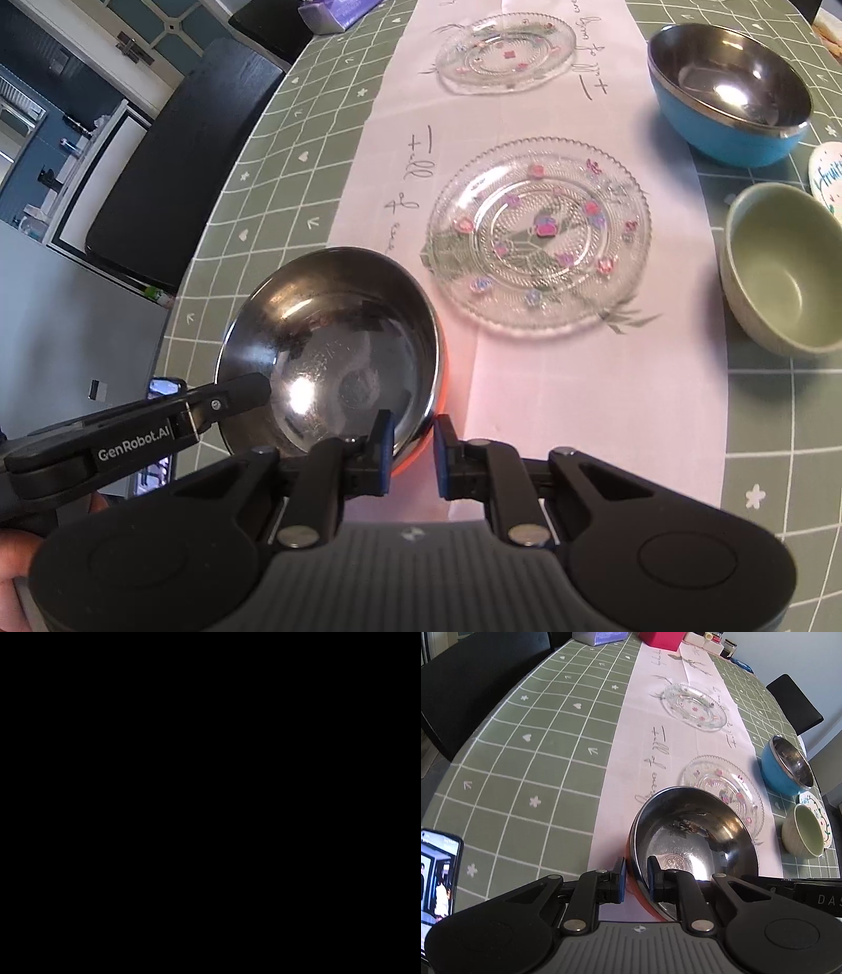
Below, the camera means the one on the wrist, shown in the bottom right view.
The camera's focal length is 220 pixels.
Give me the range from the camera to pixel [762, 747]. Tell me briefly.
Maybe 0.441 meters.
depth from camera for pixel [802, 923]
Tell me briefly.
That's 0.045 meters.
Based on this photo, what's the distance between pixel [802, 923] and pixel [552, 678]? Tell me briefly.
Roughly 0.481 meters in a straight line.
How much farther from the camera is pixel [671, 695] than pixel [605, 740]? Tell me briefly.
0.123 meters, approximately.
